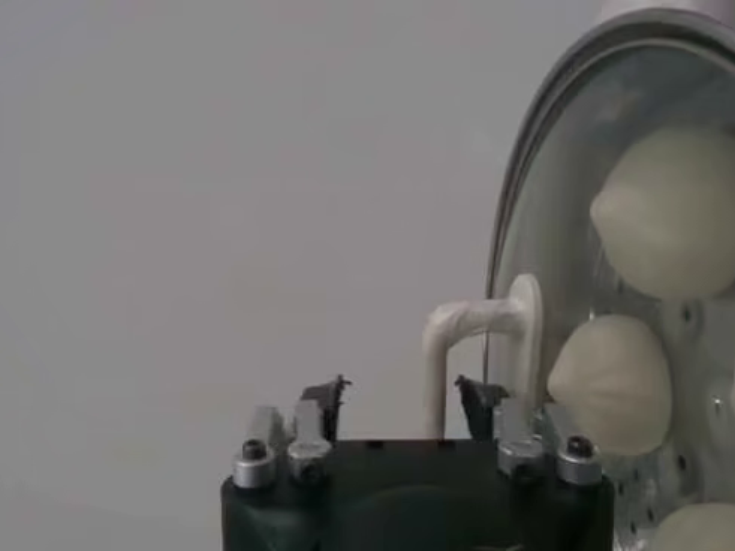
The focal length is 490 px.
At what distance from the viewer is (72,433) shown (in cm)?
46.2

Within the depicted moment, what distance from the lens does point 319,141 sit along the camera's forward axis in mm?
480

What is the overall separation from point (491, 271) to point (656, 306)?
3.90 inches

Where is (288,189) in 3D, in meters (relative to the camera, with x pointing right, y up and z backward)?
(-0.077, 0.083, -0.478)

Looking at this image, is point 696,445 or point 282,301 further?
point 282,301

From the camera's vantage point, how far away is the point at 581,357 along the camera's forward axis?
0.887ft

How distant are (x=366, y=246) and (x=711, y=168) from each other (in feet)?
1.039

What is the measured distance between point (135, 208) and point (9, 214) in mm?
118

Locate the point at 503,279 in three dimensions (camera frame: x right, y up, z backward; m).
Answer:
(0.088, -0.002, -0.315)

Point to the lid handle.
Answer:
(482, 330)

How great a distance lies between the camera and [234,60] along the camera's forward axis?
1.563 ft

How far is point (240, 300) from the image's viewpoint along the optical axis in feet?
1.553

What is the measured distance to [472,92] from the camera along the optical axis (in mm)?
487

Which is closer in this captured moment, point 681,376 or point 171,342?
point 681,376

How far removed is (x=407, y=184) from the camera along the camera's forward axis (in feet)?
1.588

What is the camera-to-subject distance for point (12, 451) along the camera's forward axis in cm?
46.0

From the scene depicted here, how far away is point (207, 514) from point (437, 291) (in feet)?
1.019
